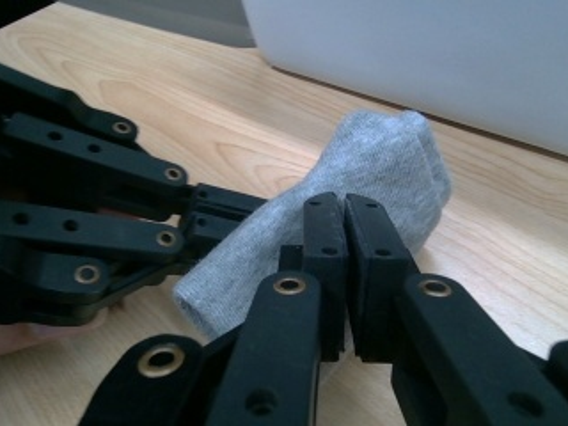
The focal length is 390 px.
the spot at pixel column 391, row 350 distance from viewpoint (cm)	7.3
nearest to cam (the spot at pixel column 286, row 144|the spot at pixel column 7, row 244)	spot at pixel column 7, row 244
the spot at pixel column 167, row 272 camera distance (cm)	11.6
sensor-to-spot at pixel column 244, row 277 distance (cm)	9.4
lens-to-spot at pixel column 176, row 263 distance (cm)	11.4
